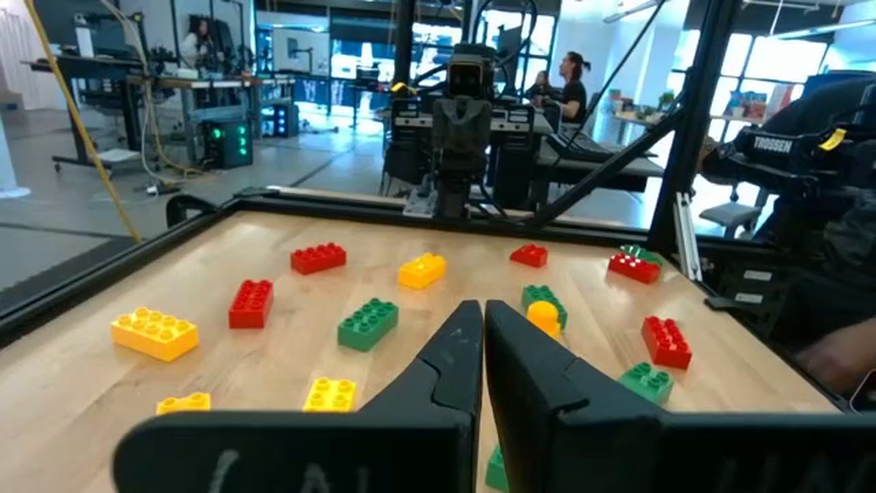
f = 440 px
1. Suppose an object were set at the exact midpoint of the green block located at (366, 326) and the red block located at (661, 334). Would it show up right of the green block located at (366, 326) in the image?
yes
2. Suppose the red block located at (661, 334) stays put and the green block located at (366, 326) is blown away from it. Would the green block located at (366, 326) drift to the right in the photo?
no
